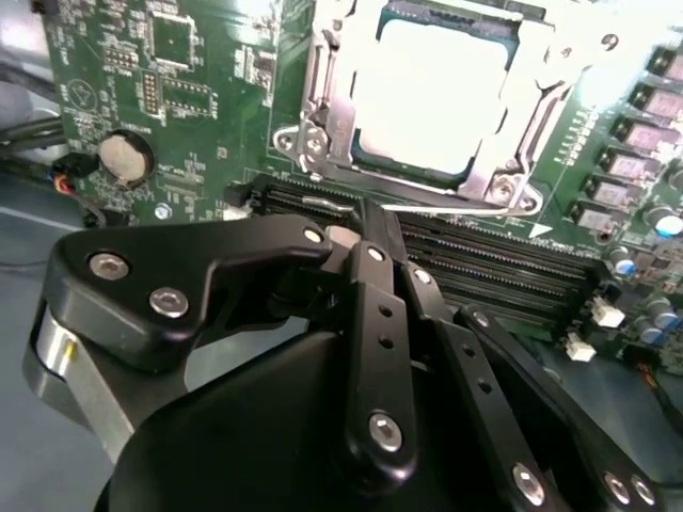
How far does the camera sit from the cpu at x=443, y=96 in inches? 5
How far does the camera sit from point x=334, y=303 in inches? 4
How far does the camera sit from point x=594, y=430 in inches? 4
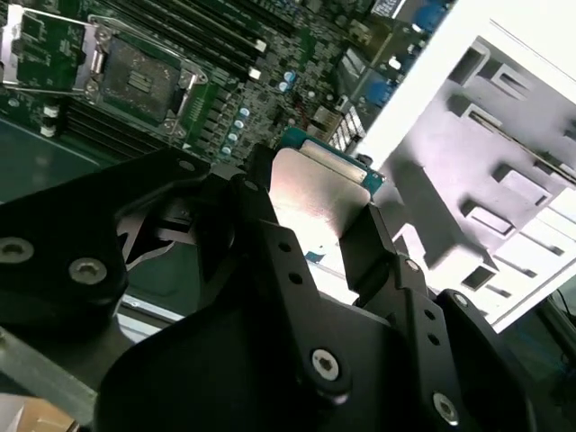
How far does the camera sit from the silver-topped square cpu at x=315, y=193 in inches? 6
How far does the camera sit from point x=288, y=294 in inches? 3
How far does the camera sit from point x=31, y=150 in inches? 12
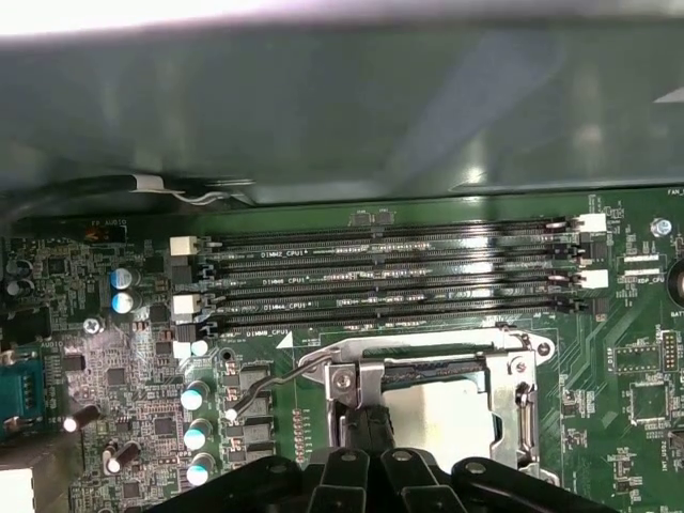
How far does the camera sit from the cpu at x=441, y=414 in inches? 6
How far does the camera sit from the green motherboard at x=117, y=364 in inches? 6
How far does the camera sit from point x=192, y=169 in inches? 4
